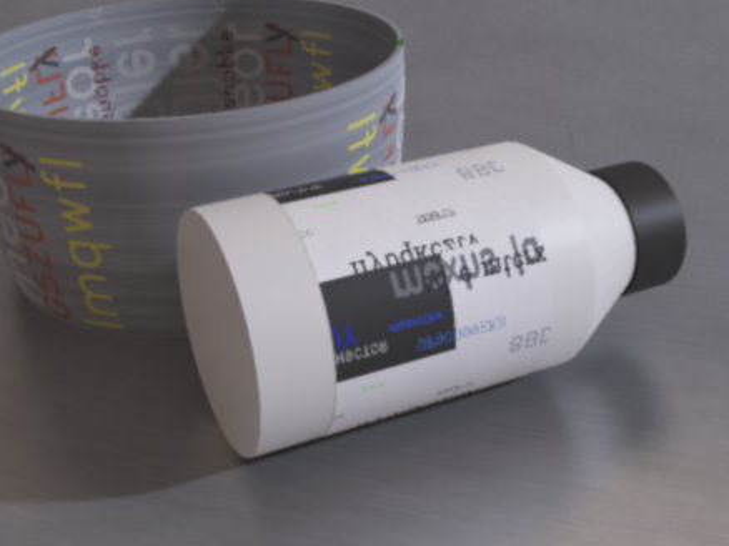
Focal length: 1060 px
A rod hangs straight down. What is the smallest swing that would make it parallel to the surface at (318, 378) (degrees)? 1
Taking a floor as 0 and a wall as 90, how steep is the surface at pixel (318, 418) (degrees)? 66
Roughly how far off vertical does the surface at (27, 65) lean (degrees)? 1
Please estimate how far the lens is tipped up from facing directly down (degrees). 62
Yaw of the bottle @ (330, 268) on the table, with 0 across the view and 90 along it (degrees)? 26
